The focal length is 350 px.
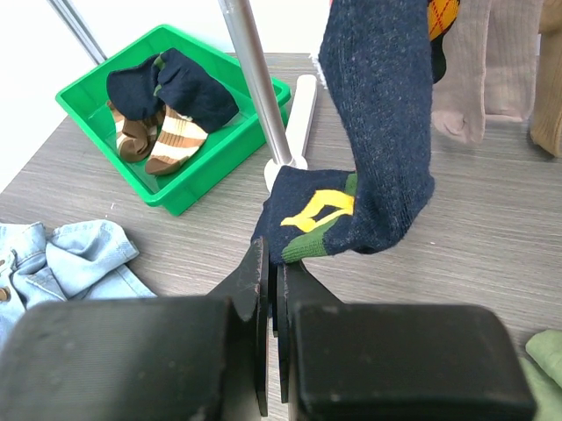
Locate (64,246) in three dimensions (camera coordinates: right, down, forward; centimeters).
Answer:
(-28.3, 4.8, 44.3)

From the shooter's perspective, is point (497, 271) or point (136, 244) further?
point (136, 244)

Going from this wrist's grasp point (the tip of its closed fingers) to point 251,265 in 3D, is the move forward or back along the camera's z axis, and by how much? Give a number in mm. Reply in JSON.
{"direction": "back", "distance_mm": 39}

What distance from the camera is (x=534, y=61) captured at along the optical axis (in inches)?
12.31

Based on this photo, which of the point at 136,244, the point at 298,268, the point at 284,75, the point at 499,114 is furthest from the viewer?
the point at 284,75

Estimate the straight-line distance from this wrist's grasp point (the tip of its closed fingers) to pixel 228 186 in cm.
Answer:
34.2

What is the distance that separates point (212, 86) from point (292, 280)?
0.448 meters

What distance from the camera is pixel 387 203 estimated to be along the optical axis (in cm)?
10.2

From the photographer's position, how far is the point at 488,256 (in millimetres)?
353

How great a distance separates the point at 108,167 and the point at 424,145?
55.9 cm

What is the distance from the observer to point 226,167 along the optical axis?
47.6 centimetres

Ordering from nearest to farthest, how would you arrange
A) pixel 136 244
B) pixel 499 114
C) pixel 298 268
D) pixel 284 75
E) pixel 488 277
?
pixel 298 268
pixel 488 277
pixel 499 114
pixel 136 244
pixel 284 75

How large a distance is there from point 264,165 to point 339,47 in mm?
386

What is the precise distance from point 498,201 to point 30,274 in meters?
0.546

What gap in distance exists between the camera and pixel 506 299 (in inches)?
12.90

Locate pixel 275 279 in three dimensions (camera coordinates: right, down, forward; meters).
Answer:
(-0.002, 0.021, 0.103)

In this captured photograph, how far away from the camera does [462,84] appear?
31.6cm

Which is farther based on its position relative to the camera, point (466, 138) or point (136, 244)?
point (136, 244)

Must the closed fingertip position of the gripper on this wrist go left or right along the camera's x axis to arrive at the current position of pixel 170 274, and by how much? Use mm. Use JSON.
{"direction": "left", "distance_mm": 135}

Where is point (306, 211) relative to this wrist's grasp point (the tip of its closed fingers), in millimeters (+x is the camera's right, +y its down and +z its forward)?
(12, -17, -8)

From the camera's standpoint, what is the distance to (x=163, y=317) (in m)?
0.033

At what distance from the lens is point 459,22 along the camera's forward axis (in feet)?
0.884

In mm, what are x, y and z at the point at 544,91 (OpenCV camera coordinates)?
(277, -125, 358)

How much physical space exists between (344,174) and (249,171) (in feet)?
1.113

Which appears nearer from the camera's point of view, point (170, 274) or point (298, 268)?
point (298, 268)

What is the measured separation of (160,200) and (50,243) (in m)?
0.171

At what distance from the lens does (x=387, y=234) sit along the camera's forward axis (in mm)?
104
